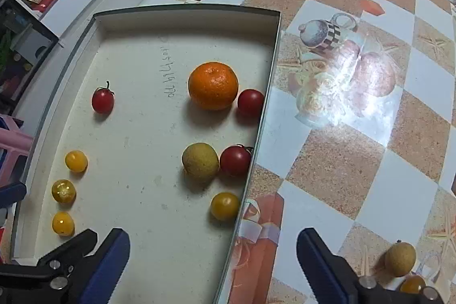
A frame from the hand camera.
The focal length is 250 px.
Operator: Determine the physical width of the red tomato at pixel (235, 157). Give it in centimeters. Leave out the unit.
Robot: 2.2
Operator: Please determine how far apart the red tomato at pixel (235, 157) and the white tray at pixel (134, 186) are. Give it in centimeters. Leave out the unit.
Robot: 8.9
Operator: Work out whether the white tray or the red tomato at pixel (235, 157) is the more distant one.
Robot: white tray
